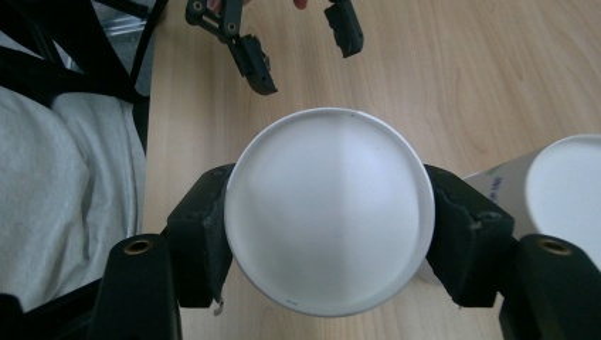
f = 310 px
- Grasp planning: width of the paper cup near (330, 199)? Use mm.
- 52 mm
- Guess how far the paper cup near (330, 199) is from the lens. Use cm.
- 8.0 cm
